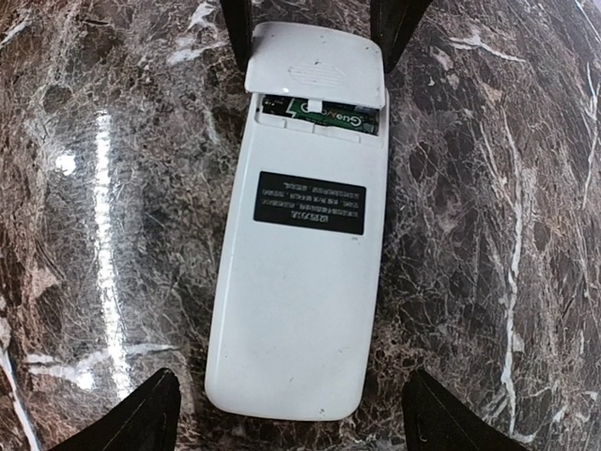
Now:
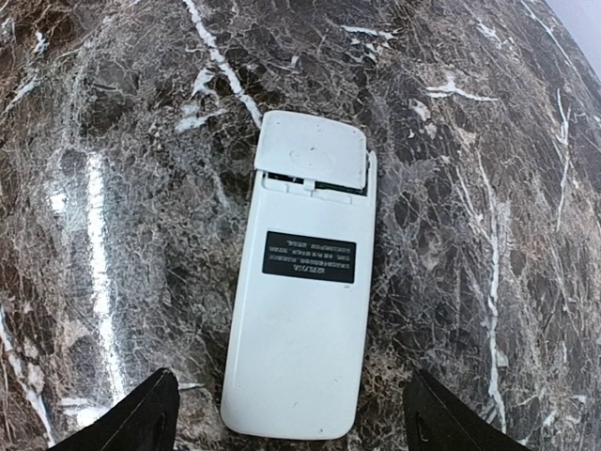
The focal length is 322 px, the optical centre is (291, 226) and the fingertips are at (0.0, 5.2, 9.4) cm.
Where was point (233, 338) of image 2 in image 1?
[219, 298]
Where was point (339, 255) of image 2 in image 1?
[346, 200]
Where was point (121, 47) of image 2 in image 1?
out of view
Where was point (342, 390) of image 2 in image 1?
[347, 363]
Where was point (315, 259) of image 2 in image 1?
[318, 205]
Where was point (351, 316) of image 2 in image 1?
[359, 274]
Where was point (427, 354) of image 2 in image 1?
[438, 330]
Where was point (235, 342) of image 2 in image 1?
[221, 303]
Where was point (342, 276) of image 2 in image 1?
[349, 226]
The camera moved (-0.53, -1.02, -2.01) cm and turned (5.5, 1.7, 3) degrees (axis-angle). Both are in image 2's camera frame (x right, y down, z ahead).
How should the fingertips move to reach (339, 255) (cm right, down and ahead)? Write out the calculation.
Match in image 1: (346, 200)
Lens distortion: small
Corrected for the turn = (346, 200) rotated by (-5.5, -1.7, -3) degrees = (335, 228)
Shift in y = 228 - 255 = -27 px
Pixels from centre = 228 - 226 = 2 px
Depth = (focal length * move down - pixels from centre * move ahead) / shift = (322 * (-1.02) - 2 * (-2.01)) / (-27) = (-328.44 - (-4.02)) / (-27) = -324.42 / (-27) = 12.0 cm
Right of the camera = (x - centre x) * depth / focal length = (339 - 291) * 12.0 / 322 = 1.8 cm
Down from the camera = (y - centre y) * depth / focal length = (255 - 226) * 12.0 / 322 = 1.1 cm
From the fingertips = (right, down, depth) - fingertips = (1.8, 1.1, 12.0) - (0.0, 5.2, 9.4) = (1.8, -4.1, 2.6) cm
Would closing now pinch that exact spot? no
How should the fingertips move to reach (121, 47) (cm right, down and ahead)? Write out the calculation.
Match in image 1: out of view, so can't triangulate
Depth ≈ 16.1 cm
Right of the camera ≈ -10.7 cm
Down from the camera ≈ -11.2 cm
From the fingertips = (right, down, depth) - fingertips = (-10.7, -11.2, 16.1) - (0.0, 5.2, 9.4) = (-10.7, -16.4, 6.7) cm
Would closing now pinch that exact spot? no
